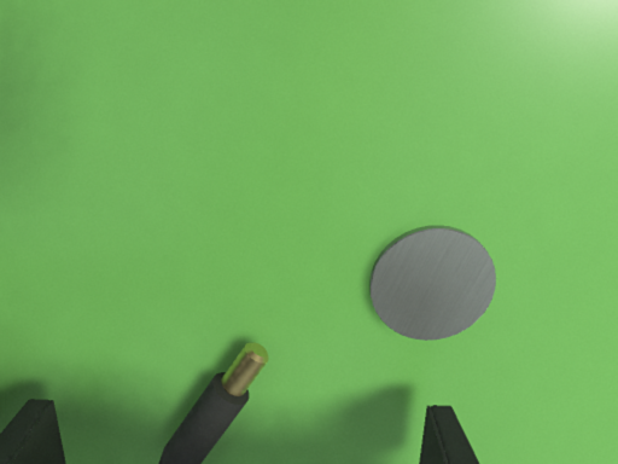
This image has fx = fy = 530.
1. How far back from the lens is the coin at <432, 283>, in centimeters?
roughly 10 centimeters
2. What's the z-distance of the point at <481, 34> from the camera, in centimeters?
roughly 9 centimeters
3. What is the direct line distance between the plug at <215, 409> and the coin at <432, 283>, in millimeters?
roughly 49 millimeters
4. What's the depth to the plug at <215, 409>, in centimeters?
roughly 11 centimeters
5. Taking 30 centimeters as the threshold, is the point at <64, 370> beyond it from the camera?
no
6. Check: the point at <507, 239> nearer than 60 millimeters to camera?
no
